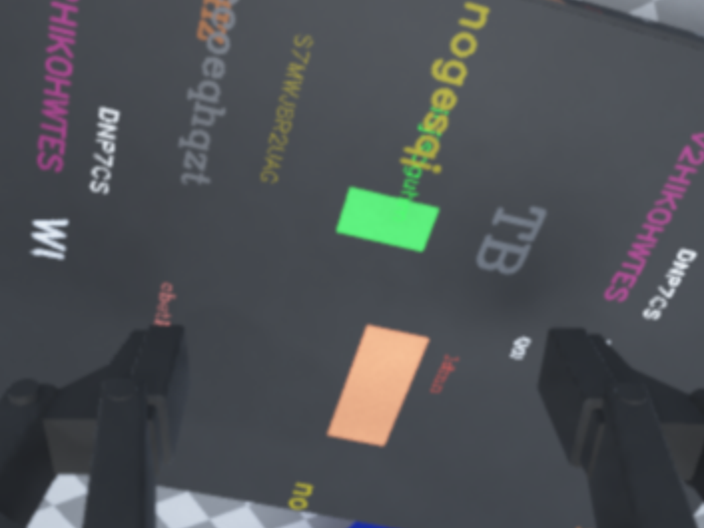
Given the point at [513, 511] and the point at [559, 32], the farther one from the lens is the point at [513, 511].
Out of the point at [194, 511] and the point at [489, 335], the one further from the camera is the point at [194, 511].
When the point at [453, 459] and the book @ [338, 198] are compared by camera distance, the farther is the point at [453, 459].
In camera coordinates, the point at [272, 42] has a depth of 12.1 cm.
